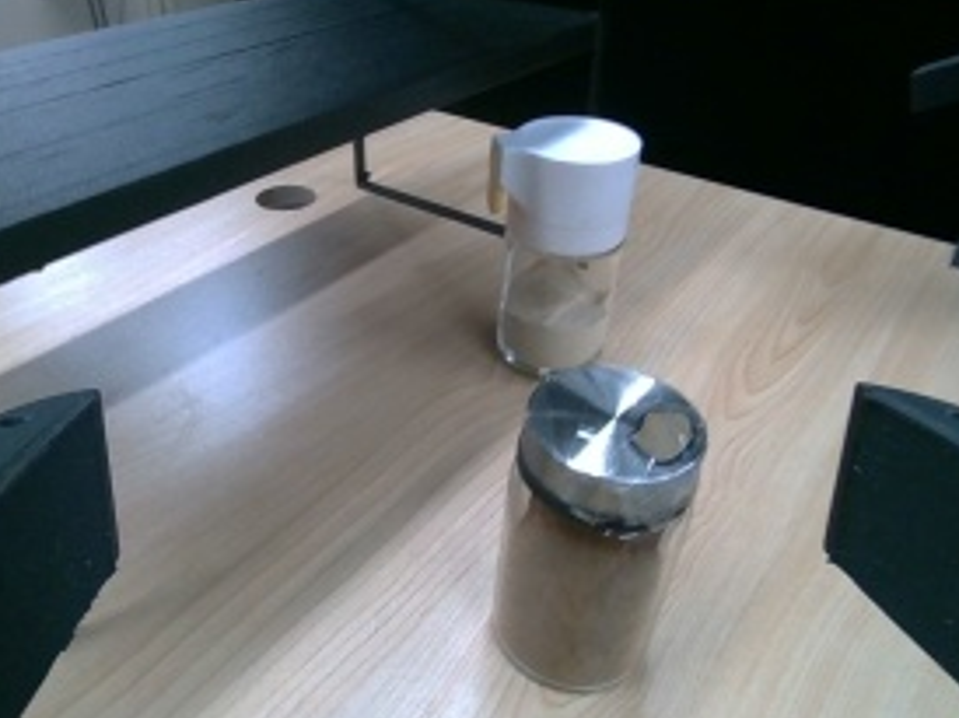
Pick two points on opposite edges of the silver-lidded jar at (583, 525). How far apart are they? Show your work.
Actual span ≈ 5.6 cm
Edges: (510, 503), (661, 549)
Apparent span = √((661 − 510)² + (549 − 503)²) = 158 px
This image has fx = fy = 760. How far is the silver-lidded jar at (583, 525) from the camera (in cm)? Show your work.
Depth = focal length × actual span / apparent span = 760 × 5.6 / 158 = 26.9 cm
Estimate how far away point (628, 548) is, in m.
0.27
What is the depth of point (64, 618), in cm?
8.1
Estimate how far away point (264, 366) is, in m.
0.53
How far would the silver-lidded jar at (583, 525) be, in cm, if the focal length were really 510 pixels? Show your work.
Depth = focal length × actual span / apparent span = 510 × 5.6 / 158 = 18.1 cm
